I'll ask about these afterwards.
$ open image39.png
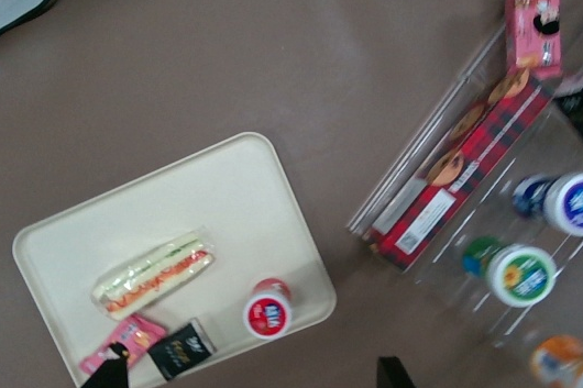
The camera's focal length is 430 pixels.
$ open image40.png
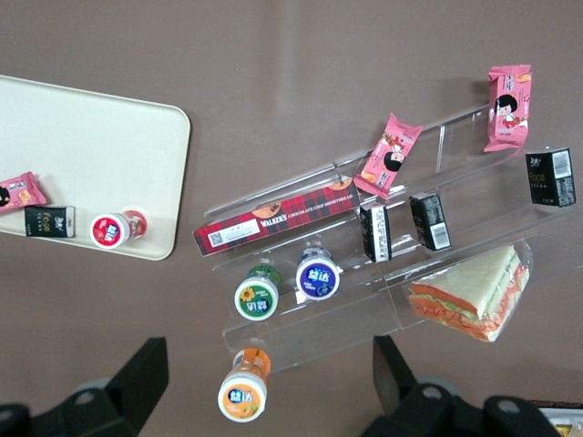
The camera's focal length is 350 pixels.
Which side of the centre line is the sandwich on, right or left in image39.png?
left
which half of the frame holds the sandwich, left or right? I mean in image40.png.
right
